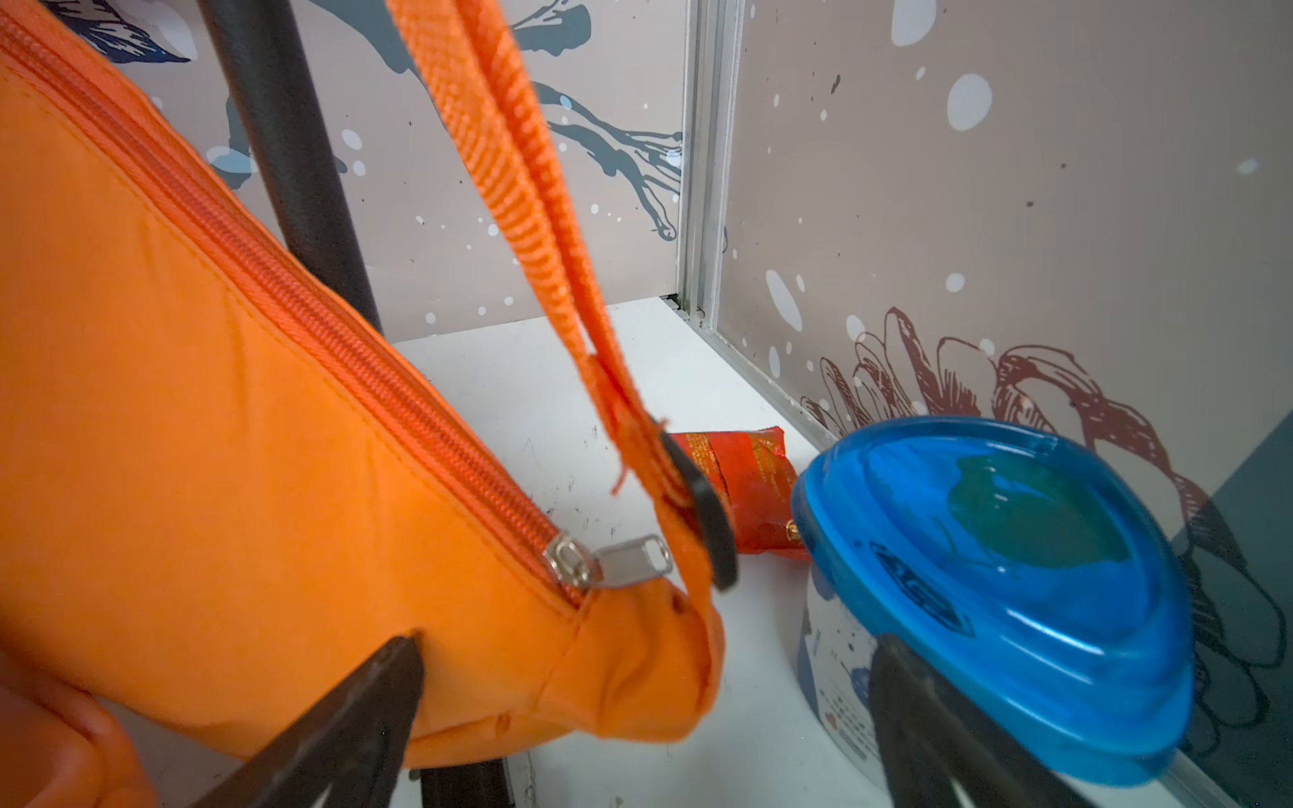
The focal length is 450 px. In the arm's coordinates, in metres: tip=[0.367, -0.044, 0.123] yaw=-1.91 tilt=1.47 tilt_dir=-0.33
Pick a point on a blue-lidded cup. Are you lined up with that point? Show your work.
Blue-lidded cup: pixel (985, 545)
Going straight down, the gripper lands at: (645, 657)
Error right in the image ≈ 0.107 m
Error up in the image ≈ 0.046 m
Image right, in the arm's axes = (cos(yaw), sin(yaw)) = (cos(-1.91), sin(-1.91)) = (-0.333, -0.943)
Image up, in the arm's axes = (-sin(yaw), cos(yaw)) = (0.943, -0.333)
Move = error right × image right + error up × image up = 0.107 × (-0.333, -0.943) + 0.046 × (0.943, -0.333) = (0.008, -0.116) m
Goal = tip + move = (0.367, -0.044) + (0.008, -0.116) = (0.375, -0.160) m
Length of the move = √(0.008² + (-0.116)²) = 0.116 m
Lined up (within 0.02 m)? 0.116 ≥ 0.02, so no
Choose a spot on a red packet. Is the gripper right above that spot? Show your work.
Red packet: pixel (743, 461)
Going straight down, the gripper lands at: (645, 657)
Error right in the image ≈ 0.056 m
Error up in the image ≈ 0.157 m
Image right, in the arm's axes = (cos(yaw), sin(yaw)) = (cos(-1.91), sin(-1.91)) = (-0.333, -0.943)
Image up, in the arm's axes = (-sin(yaw), cos(yaw)) = (0.943, -0.333)
Move = error right × image right + error up × image up = 0.056 × (-0.333, -0.943) + 0.157 × (0.943, -0.333) = (0.129, -0.105) m
Goal = tip + move = (0.367, -0.044) + (0.129, -0.105) = (0.496, -0.149) m
Length of the move = √(0.129² + (-0.105)²) = 0.166 m
Lined up (within 0.02 m)? 0.166 ≥ 0.02, so no
